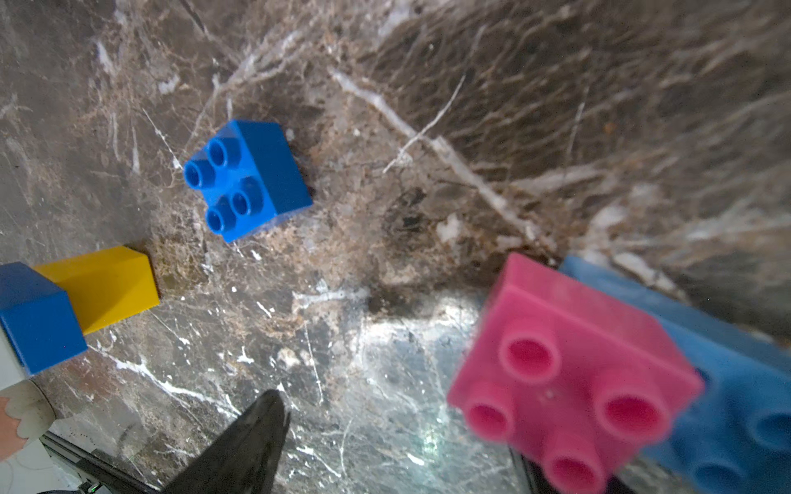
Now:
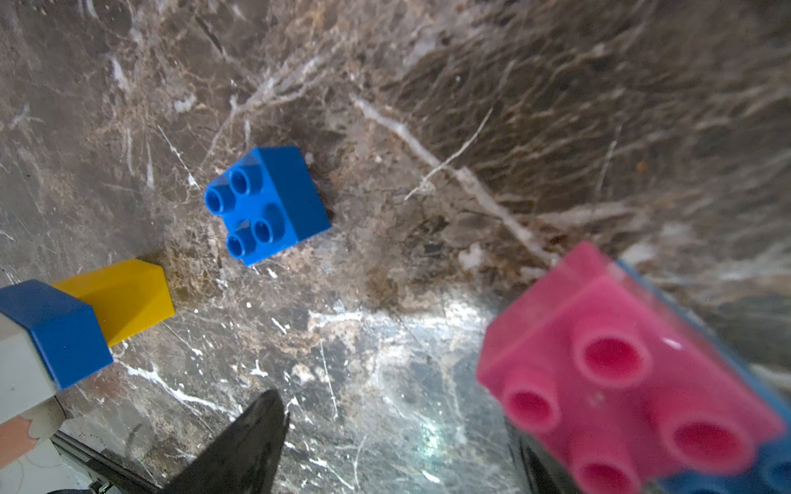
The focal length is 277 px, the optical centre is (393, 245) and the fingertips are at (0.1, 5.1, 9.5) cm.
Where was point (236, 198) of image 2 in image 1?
[215, 172]
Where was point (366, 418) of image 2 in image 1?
[350, 402]
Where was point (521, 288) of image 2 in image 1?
[497, 258]
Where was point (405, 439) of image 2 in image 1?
[389, 421]
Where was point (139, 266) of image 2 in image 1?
[123, 253]
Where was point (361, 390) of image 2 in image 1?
[345, 373]
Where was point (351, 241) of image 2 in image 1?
[332, 218]
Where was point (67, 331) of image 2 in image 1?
[38, 315]
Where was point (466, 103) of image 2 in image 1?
[440, 72]
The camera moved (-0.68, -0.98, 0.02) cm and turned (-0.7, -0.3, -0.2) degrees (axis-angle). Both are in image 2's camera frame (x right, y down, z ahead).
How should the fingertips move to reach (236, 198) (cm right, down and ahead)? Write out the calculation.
Same point in image 1: (215, 172)
Lens distortion: small
With the camera's turn undone = (215, 172) rotated by (0.7, 0.3, 0.2) degrees = (217, 168)
Parallax in y = 168 - 198 = -30 px
Pixels from centre = 168 - 245 = -77 px
Depth = (focal length · move down - pixels from centre · move ahead) / parallax = (277 · (-0.98) - (-77) · 0.02) / (-30) = (-271.46 - (-1.54)) / (-30) = -269.92 / (-30) = 9.0 cm
Right of the camera = (x - centre x) · depth / focal length = (236 - 393) · 9.0 / 277 = -5.1 cm
Down from the camera = (y - centre y) · depth / focal length = (198 - 245) · 9.0 / 277 = -1.5 cm
From the fingertips = (right, down, depth) - fingertips = (-5.1, -1.5, 9.0) - (0.1, 5.1, 9.5) = (-5.2, -6.6, -0.5) cm
Between the fingers? no
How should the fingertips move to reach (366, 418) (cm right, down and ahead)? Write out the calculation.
Same point in image 1: (350, 402)
Lens distortion: small
With the camera's turn undone = (350, 402) rotated by (0.7, 0.3, 0.2) degrees = (351, 397)
Parallax in y = 397 - 418 = -21 px
Pixels from centre = 397 - 245 = 152 px
Depth = (focal length · move down - pixels from centre · move ahead) / parallax = (277 · (-0.98) - 152 · 0.02) / (-21) = (-271.46 - 3.04) / (-21) = -274.5 / (-21) = 13.1 cm
Right of the camera ≈ -1.3 cm
Down from the camera ≈ 7.7 cm
From the fingertips = (right, down, depth) - fingertips = (-1.3, 7.7, 13.1) - (0.1, 5.1, 9.5) = (-1.4, 2.6, 3.6) cm
Between the fingers? no
